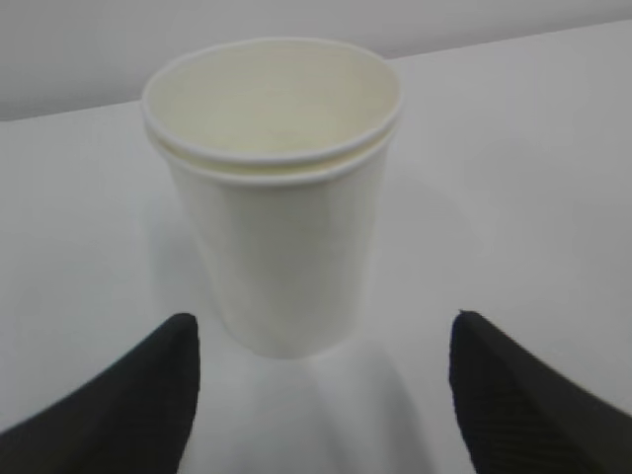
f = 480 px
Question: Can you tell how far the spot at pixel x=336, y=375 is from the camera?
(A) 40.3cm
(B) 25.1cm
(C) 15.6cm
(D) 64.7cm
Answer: (C)

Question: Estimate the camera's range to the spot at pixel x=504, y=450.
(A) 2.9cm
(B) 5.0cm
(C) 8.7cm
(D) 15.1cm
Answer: (C)

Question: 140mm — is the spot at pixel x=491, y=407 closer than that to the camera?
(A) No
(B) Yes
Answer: (B)

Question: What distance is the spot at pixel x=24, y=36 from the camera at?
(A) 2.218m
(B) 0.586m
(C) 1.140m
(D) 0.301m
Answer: (D)

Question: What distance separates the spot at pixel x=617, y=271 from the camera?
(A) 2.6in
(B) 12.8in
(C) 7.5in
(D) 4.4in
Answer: (C)

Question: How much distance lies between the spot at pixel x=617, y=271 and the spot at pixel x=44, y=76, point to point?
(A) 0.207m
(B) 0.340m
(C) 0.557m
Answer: (B)

